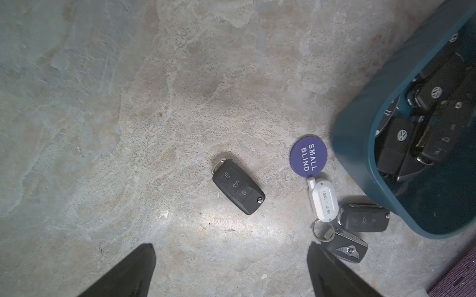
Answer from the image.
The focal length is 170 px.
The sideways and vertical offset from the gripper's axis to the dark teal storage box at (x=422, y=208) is 0.22 m right and 0.05 m down.
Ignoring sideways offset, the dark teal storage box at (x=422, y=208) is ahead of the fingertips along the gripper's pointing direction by 0.08 m.
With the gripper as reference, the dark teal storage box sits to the right.
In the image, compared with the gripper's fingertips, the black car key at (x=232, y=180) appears higher.
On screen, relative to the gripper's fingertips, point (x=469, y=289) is lower.
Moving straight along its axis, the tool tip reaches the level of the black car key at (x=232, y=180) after 0.09 m.
